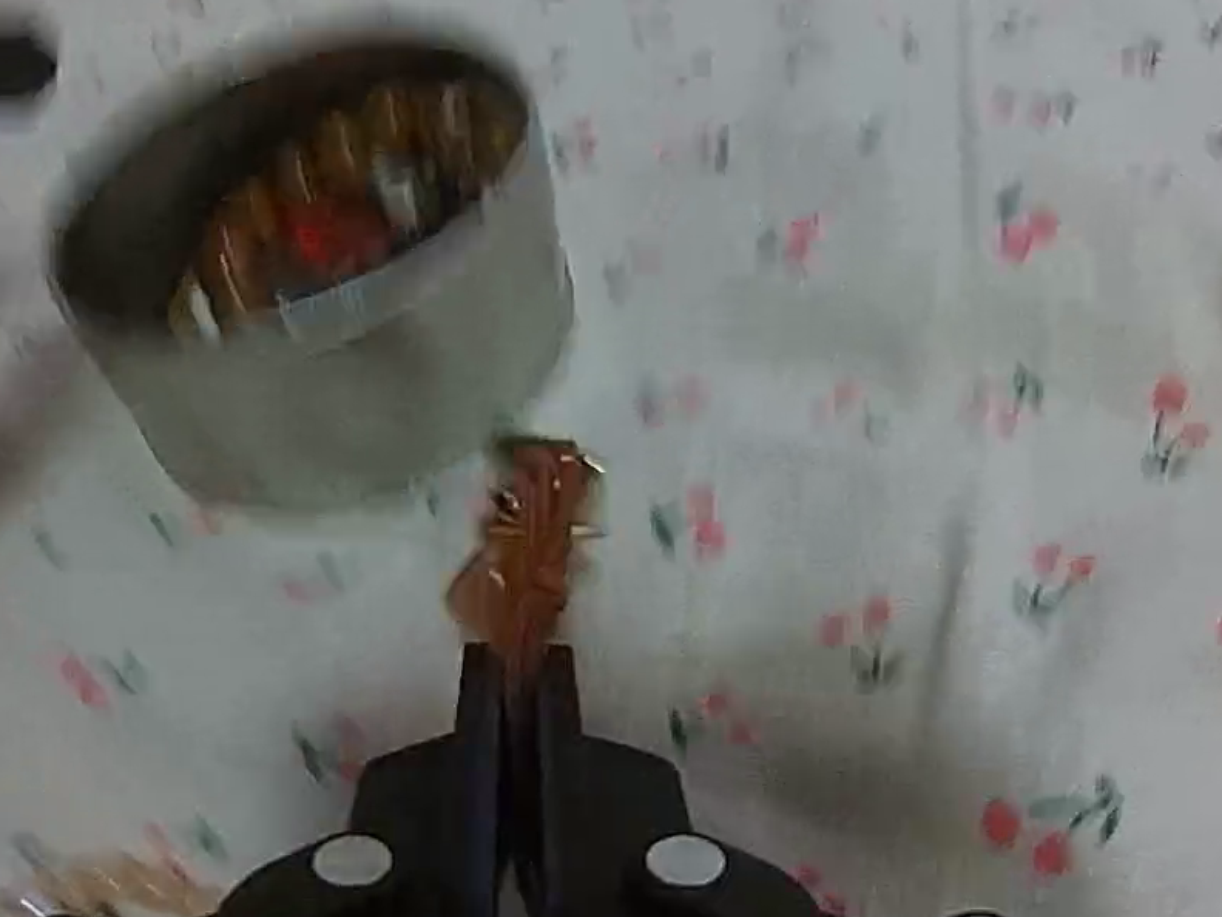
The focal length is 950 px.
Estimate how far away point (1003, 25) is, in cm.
18.9
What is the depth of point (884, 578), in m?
0.127
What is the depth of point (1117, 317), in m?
0.139
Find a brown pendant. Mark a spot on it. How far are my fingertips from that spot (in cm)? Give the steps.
Where the fingertips would meet: pixel (526, 709), depth ~ 12.9 cm
Brown pendant: pixel (529, 553), depth ~ 14.7 cm
Ahead = object depth - fingertip depth = 14.7 - 12.9 = 1.8 cm
Right of the fingertips ~ 0.1 cm
Down from the fingertips ~ -2.0 cm
Distance = sqrt(ahead**2 + right**2 + down**2) = sqrt(1.8**2 + 0.1**2 + (-2.0)**2) = 2.7 cm
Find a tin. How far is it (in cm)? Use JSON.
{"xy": [346, 369], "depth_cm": 14.9}
